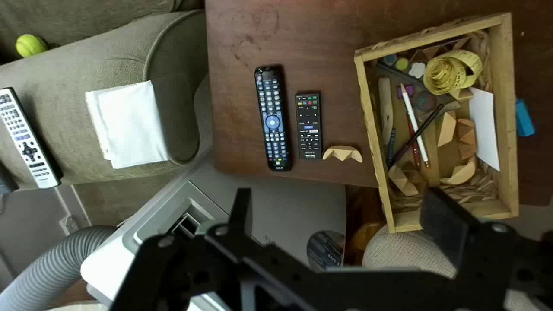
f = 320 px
What's the depth of the light tan wooden box at <511, 129> in this frame? I need it in metres. A rough figure will do.
0.46 meters
1 meter: is the white card at <484, 125> farther than that from the camera?
No
which one closer to camera, the yellow tape measure at <449, 71> or the dark reddish-brown table at <241, 134>?
The yellow tape measure
